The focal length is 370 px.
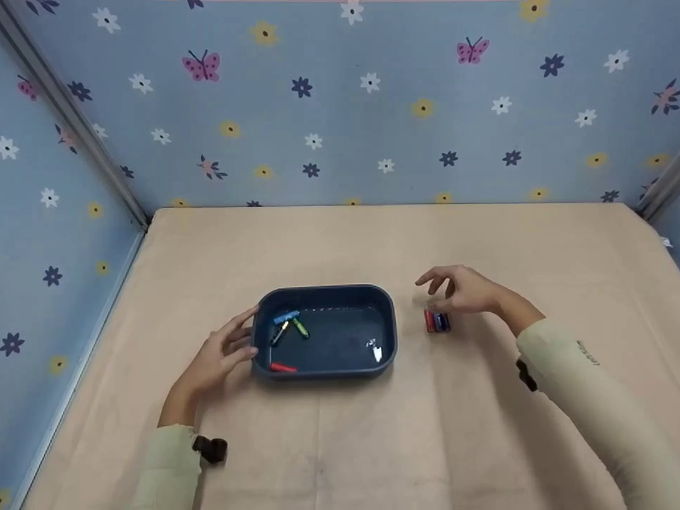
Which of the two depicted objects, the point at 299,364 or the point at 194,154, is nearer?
the point at 299,364

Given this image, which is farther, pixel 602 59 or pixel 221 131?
pixel 221 131

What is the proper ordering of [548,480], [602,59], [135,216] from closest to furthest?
[548,480], [602,59], [135,216]

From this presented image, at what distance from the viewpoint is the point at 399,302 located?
72.2cm

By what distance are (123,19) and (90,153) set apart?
0.928ft

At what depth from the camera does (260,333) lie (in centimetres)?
69.5

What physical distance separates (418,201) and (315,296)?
0.342 meters

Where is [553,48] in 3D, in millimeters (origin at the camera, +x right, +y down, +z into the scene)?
(357, -345, 619)

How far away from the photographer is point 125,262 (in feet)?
2.911

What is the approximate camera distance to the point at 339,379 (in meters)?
0.637

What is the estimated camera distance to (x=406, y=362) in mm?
651

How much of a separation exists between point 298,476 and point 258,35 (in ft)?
2.306

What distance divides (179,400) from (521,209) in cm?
79.9

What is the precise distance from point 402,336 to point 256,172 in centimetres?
47.5

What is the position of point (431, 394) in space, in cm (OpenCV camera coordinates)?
(15.3, 23.2, 61.3)

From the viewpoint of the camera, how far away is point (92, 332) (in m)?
0.777

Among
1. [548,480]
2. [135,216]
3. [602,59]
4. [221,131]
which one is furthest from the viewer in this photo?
[135,216]

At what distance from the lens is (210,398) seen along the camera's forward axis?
0.636 m

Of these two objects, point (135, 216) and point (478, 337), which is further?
point (135, 216)

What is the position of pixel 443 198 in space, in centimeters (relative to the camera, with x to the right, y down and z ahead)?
(24.2, -13.1, 86.9)

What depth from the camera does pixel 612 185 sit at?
0.824 meters

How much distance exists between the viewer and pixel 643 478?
332 millimetres

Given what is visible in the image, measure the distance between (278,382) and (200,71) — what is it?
56.2cm
